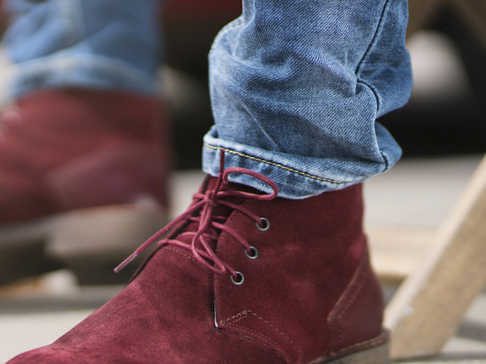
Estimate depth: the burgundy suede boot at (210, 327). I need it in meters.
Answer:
0.796 m
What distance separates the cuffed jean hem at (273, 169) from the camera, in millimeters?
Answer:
804 mm
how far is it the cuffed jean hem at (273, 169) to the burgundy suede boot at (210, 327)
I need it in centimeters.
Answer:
10.9 cm
